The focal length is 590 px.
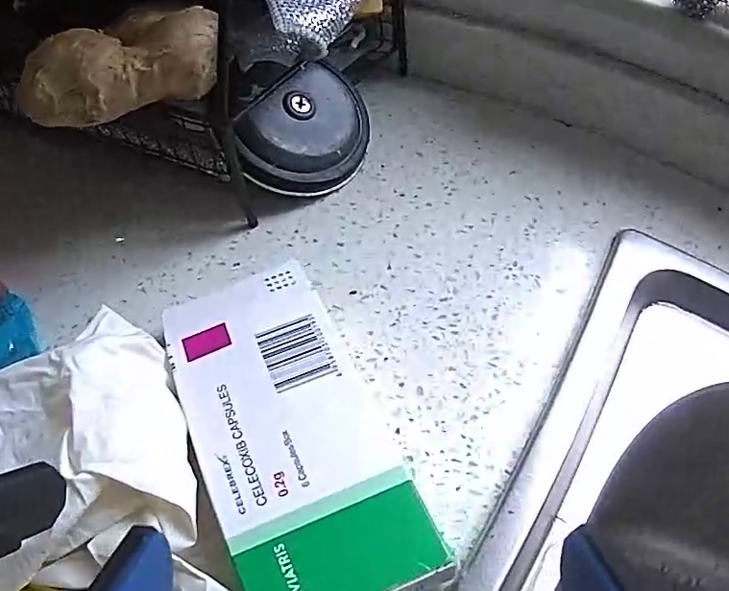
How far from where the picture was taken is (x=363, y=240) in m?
0.267

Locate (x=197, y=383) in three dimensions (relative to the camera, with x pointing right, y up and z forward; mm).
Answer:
(-58, -29, 194)

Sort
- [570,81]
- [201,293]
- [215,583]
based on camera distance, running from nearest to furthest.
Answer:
1. [215,583]
2. [201,293]
3. [570,81]

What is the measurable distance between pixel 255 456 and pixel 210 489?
1.8cm

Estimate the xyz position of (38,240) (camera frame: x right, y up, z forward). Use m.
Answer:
(-0.177, 0.035, 0.285)

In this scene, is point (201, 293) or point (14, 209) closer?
point (201, 293)

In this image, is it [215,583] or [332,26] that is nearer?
[215,583]

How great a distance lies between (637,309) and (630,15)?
0.501ft

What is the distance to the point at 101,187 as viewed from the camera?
307mm

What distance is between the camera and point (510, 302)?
0.241m

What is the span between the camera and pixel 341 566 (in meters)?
0.153

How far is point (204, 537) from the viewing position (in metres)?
0.176

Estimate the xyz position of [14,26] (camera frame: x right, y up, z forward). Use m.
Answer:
(-0.237, 0.195, 0.321)

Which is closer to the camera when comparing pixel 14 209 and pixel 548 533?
pixel 548 533

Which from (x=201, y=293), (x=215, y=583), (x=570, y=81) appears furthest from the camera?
(x=570, y=81)

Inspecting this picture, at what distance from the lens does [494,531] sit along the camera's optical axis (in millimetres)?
181

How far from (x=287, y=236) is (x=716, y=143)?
0.235m

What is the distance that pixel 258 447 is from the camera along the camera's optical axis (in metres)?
0.177

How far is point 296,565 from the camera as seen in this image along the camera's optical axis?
15.4 cm

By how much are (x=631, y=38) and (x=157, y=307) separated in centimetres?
26.9

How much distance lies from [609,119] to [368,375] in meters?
0.210

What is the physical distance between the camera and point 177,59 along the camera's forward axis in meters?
0.230

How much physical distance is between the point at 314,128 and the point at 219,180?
0.056 metres
